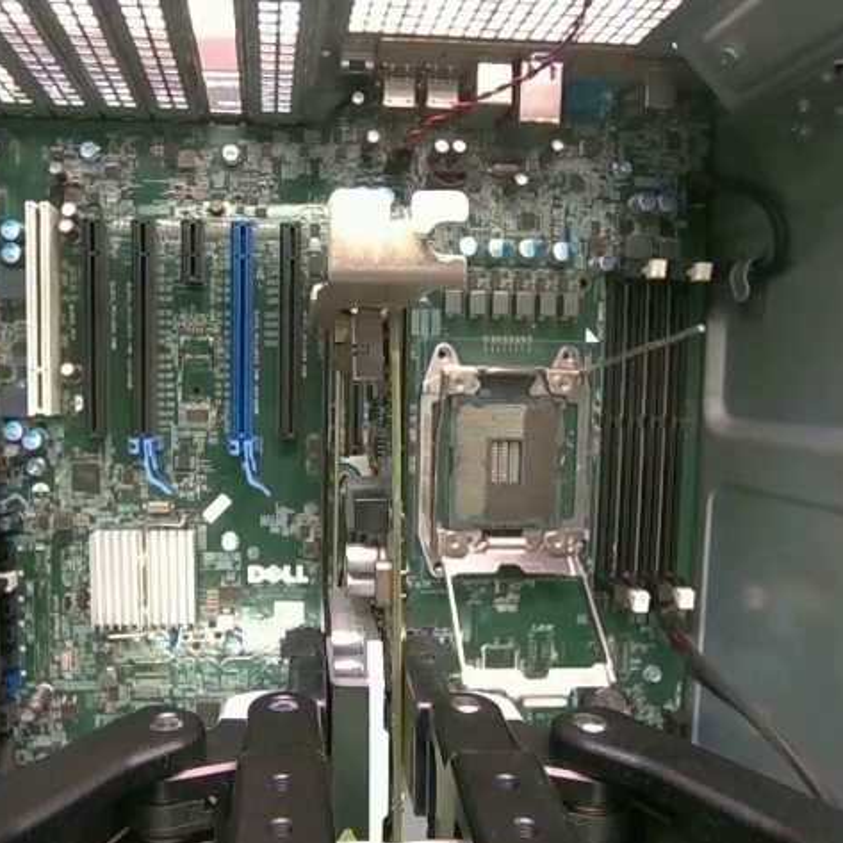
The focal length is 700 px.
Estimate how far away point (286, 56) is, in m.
0.23
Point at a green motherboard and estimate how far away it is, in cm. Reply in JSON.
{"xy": [168, 455], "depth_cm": 30.0}
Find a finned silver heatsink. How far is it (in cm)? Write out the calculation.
Location: (145, 569)
Edges: (91, 579), (195, 576)
Size in the image = √((195 - 91)² + (579 - 576)²) = 104 px
Actual size ≈ 4.3 cm
Distance from the camera = focal length · actual size / size in the image = 700 · 4.3 / 104 = 28.9 cm
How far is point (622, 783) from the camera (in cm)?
9.4
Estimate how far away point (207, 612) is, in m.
0.31
